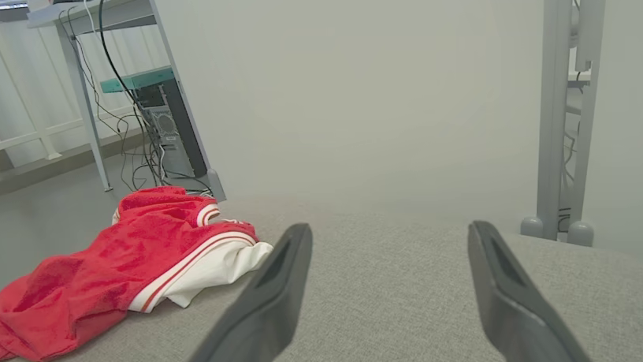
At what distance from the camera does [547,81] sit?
0.549 m

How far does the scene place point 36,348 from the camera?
36.2 centimetres

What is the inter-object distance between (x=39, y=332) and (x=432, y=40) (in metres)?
0.633

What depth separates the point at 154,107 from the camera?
76.15 inches

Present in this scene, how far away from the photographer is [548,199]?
2.029ft

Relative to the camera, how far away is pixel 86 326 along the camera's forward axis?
36.5cm

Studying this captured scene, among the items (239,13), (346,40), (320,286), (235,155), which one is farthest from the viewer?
(235,155)

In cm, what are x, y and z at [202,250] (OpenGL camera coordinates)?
(-11.6, -6.9, -40.2)

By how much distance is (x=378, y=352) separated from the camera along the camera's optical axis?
0.275 meters

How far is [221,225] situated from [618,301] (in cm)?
37.9

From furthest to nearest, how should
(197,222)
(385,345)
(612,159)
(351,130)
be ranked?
1. (351,130)
2. (612,159)
3. (197,222)
4. (385,345)

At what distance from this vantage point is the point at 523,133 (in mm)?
599

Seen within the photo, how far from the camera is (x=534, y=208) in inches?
25.12

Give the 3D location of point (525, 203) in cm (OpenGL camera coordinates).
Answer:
(36.1, -4.0, -64.4)

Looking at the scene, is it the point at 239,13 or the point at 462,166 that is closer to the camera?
the point at 462,166

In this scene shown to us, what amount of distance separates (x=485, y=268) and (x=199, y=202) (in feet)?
1.529

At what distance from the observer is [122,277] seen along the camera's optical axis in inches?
15.63

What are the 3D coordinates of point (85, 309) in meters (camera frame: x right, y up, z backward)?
(-0.202, -0.112, -0.361)

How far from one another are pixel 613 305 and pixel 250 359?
1.030ft

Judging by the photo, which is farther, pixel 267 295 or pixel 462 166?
pixel 462 166

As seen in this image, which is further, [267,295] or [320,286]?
[320,286]

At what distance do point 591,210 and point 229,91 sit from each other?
879 millimetres

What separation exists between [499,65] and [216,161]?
90.6cm
